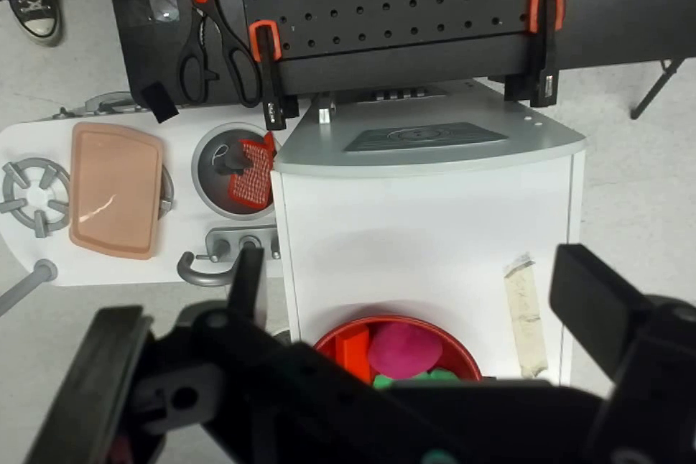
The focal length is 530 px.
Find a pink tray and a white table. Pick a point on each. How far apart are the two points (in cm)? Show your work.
Pink tray: at (116, 189), depth: about 86.3 cm
White table: at (180, 141), depth: about 85.1 cm
Offset across the image: about 13.3 cm
Depth offset = 86.3 - 85.1 = 1.2 cm
Straight-line distance = sqrt(offset across the image^2 + depth offset^2) = sqrt(13.3^2 + 1.2^2) = 13.4 cm
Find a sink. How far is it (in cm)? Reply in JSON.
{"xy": [210, 186], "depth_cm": 88.3}
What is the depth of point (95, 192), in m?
0.868
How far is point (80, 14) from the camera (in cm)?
122.6
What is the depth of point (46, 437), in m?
0.082
